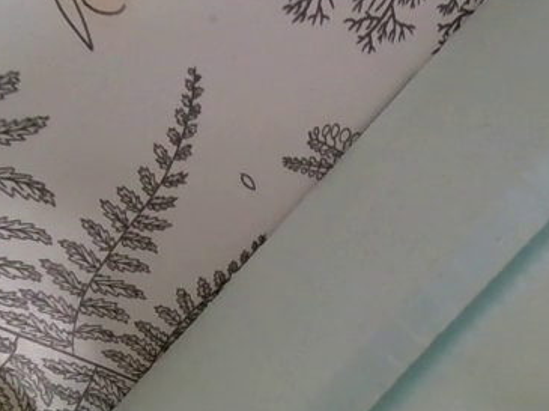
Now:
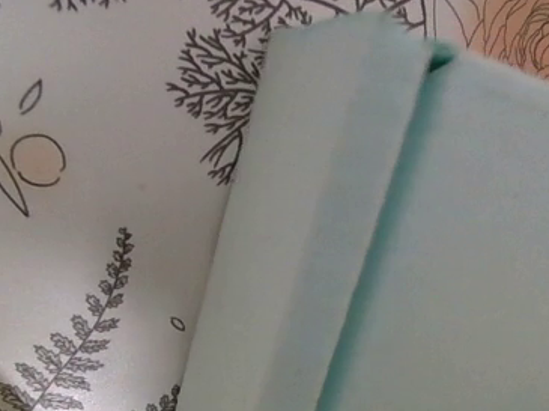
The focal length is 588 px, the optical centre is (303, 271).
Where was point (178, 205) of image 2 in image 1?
[250, 44]
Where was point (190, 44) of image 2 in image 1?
out of view
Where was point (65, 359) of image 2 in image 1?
[132, 216]
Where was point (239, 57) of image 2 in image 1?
out of view
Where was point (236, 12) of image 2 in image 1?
out of view
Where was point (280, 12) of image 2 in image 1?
out of view
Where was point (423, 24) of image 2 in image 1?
out of view
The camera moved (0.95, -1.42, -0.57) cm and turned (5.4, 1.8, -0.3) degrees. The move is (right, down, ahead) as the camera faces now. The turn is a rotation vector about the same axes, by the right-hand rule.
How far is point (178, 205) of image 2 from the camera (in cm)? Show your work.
Match in image 1: (250, 44)
Lens distortion: small
Without the rotation = (250, 44) rotated by (-5.4, -1.8, 0.3) degrees = (234, 105)
Shift in y = 105 − 205 = -100 px
Pixels from centre = 105 − 271 = -166 px
Depth = (focal length × move down − pixels from centre × move ahead) ÷ shift = (588 × (-1.42) − (-166) × (-0.57)) ÷ (-100) = (-834.96 − 94.62) ÷ (-100) = -929.58 ÷ (-100) = 9.3 cm
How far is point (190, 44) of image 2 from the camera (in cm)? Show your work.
Match in image 1: out of view, so can't triangulate
Depth by eye ≈ 8.4 cm
